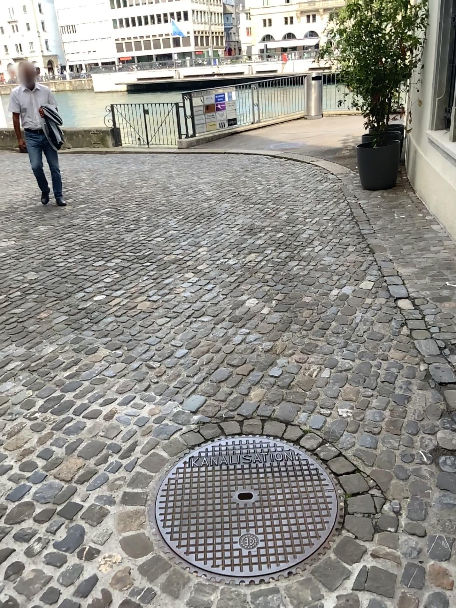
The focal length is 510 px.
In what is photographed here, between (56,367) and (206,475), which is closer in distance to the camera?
(206,475)

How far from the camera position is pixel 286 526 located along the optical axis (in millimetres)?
1819

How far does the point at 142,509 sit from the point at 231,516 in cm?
34

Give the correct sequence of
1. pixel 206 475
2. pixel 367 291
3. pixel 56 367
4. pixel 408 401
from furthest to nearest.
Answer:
1. pixel 367 291
2. pixel 56 367
3. pixel 408 401
4. pixel 206 475

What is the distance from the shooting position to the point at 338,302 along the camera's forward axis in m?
3.53

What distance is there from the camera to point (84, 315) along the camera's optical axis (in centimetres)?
357

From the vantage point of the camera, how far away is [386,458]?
2.09 m

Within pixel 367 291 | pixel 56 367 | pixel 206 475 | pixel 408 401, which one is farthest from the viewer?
pixel 367 291

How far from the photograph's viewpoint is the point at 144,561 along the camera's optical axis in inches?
67.4

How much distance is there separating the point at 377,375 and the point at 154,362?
1226 millimetres

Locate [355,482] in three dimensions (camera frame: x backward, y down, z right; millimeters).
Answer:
(-1985, 694, 496)

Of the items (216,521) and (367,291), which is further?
(367,291)

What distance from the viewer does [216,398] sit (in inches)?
101

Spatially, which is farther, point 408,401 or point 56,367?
point 56,367

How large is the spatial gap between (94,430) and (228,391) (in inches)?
26.9

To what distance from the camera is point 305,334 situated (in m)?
3.14

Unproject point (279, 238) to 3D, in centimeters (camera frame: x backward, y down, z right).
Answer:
(-492, -64, 49)

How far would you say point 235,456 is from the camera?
217cm

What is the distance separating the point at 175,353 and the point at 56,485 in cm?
110

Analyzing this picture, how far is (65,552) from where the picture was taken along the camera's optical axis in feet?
5.77

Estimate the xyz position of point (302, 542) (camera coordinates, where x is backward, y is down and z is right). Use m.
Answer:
(-1.75, 0.81, 0.26)

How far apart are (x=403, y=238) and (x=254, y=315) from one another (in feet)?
6.73

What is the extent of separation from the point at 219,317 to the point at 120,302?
79 centimetres
